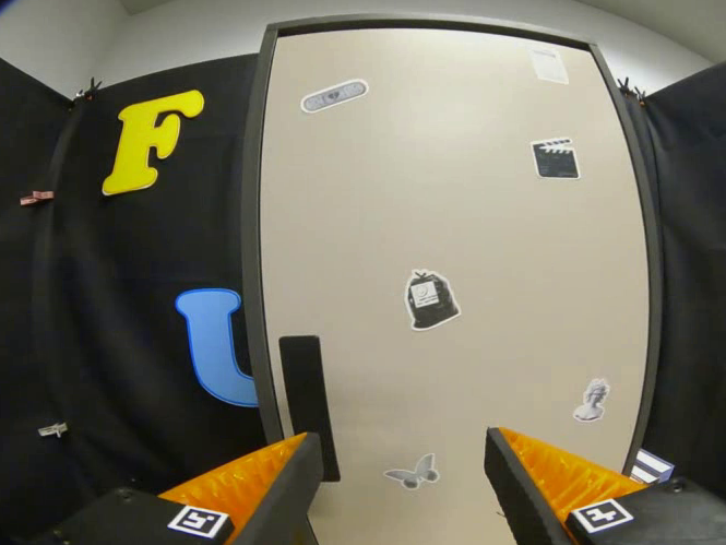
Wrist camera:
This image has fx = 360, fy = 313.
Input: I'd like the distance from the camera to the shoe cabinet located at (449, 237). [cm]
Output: approx. 27.5 cm
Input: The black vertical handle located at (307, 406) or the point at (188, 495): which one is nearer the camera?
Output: the point at (188, 495)
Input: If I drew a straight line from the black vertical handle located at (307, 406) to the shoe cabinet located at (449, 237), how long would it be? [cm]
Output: approx. 19.4 cm
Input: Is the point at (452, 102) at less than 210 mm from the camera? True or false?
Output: false
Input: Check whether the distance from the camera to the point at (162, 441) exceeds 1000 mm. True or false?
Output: false
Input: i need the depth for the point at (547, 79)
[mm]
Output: approx. 284 mm
